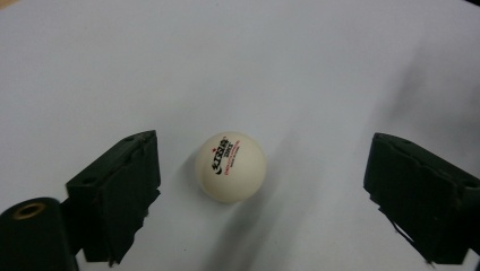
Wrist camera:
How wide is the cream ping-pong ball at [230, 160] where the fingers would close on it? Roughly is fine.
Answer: About 4 centimetres
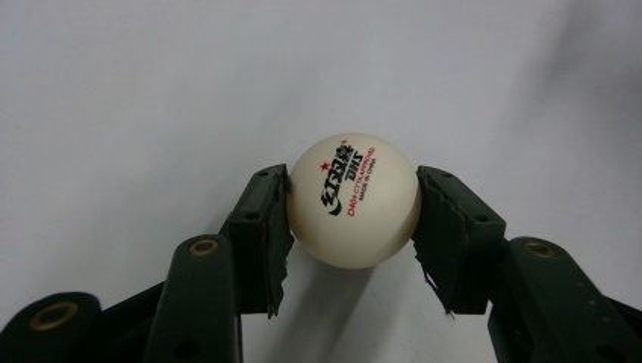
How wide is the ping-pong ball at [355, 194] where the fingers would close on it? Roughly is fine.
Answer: About 3 centimetres
